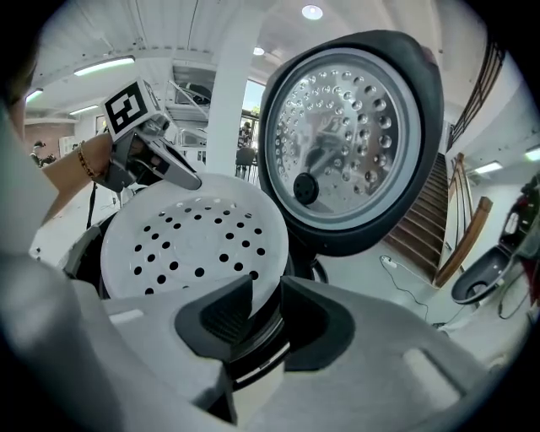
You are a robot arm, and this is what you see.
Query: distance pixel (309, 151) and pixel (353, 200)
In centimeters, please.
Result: They're about 8.8cm apart.
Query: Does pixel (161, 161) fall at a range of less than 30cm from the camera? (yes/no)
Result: yes
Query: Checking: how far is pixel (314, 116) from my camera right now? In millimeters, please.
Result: Depth: 134mm.
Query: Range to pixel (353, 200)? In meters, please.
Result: Pixel (353, 200) sits about 0.119m away.
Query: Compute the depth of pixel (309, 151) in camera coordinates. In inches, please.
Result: I'd say 6.2in.
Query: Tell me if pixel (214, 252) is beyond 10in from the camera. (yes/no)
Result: no
